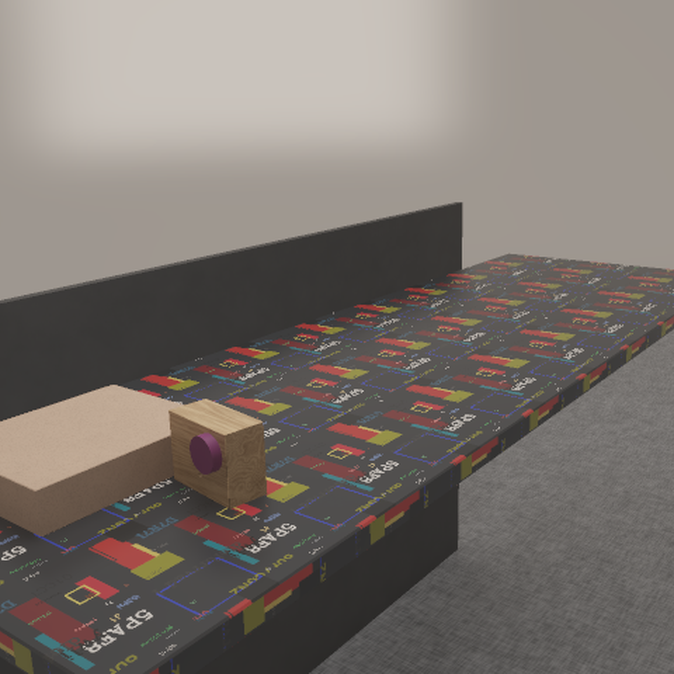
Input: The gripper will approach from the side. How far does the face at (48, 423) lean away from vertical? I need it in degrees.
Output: 90
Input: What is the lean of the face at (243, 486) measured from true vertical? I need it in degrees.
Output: 0
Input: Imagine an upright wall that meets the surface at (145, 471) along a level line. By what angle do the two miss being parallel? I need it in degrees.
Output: 0
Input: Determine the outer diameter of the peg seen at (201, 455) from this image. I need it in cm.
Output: 4
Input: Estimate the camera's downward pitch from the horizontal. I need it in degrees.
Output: 16
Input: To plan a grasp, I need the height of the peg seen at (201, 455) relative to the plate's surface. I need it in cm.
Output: 1
